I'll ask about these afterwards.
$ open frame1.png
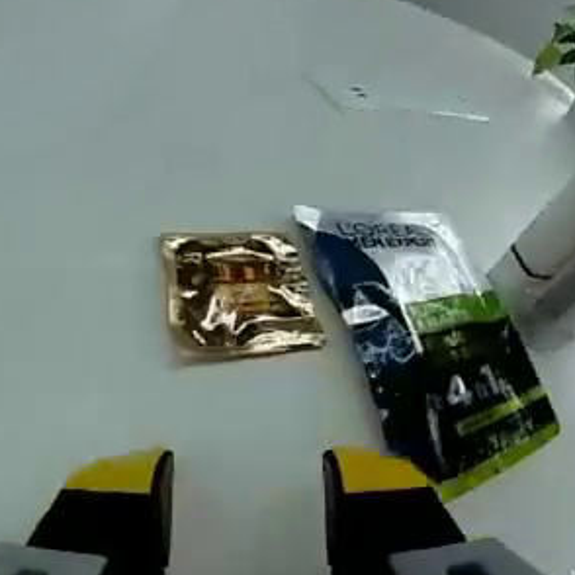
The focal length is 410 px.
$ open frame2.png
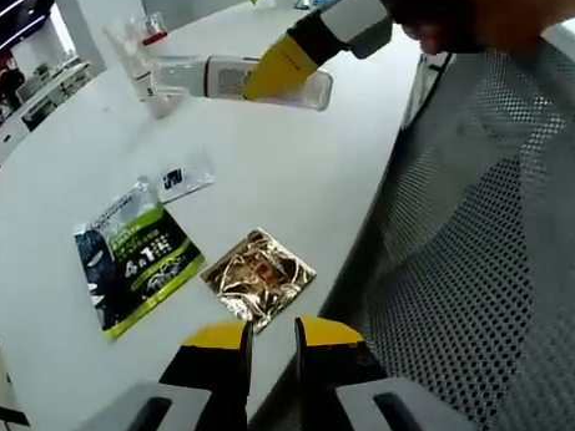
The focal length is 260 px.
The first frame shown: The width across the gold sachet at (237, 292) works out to 6.1 cm.
